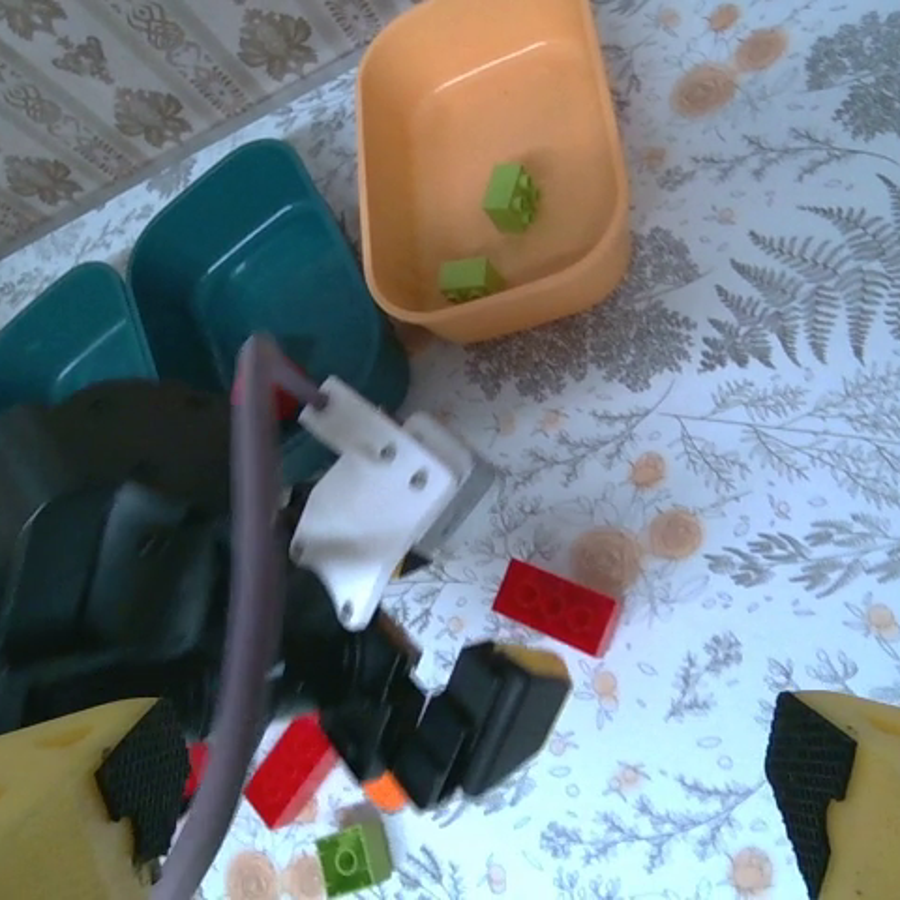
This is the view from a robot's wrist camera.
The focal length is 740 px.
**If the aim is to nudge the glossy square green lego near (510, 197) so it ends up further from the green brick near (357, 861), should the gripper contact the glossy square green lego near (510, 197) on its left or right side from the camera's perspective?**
left

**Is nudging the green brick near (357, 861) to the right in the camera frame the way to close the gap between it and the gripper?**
yes

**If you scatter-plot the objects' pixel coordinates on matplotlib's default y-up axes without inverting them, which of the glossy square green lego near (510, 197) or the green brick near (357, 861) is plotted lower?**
the glossy square green lego

